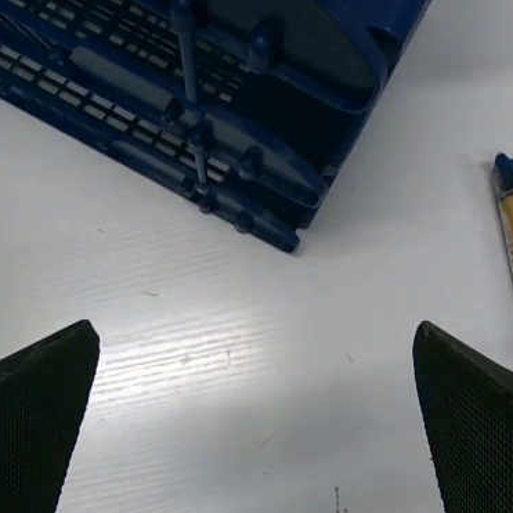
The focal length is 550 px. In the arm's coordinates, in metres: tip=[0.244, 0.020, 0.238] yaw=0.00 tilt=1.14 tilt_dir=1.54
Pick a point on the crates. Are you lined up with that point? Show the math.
Crates: at (151, 86)
Spot straight below the gripper: (241, 379)
Offset right in the image ≈ -0.047 m
Offset up in the image ≈ 0.126 m
Image right, in the arm's axes = (cos(yaw), sin(yaw)) = (cos(0.00), sin(0.00)) = (1.000, 0.000)
Image up, in the arm's axes = (-sin(yaw), cos(yaw)) = (0.000, 1.000)
Move = offset right · image right + offset up · image up = -0.047 · (1.000, 0.000) + 0.126 · (0.000, 1.000) = (-0.047, 0.126) m
New position = tip + move = (0.244, 0.020) + (-0.047, 0.126) = (0.197, 0.146) m
Length of the move = √((-0.047)² + 0.126²) = 0.134 m
Lined up (within 0.02 m)? 0.134 ≥ 0.02, so no
